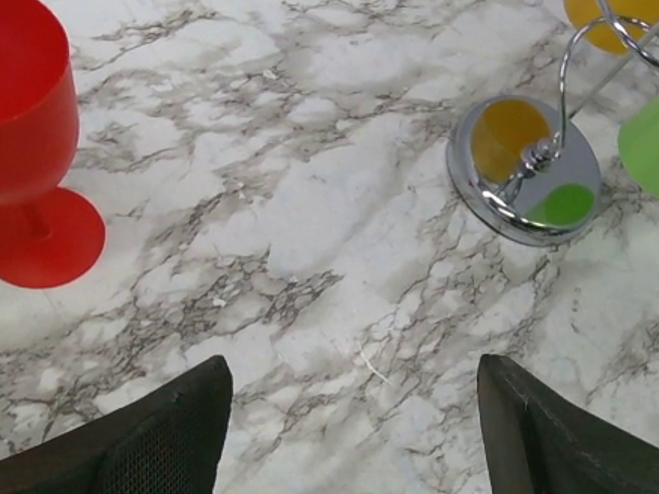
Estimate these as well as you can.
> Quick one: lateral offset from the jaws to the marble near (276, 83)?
78 millimetres to the left to line up with the marble near (276, 83).
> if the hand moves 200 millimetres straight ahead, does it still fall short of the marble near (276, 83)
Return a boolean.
true
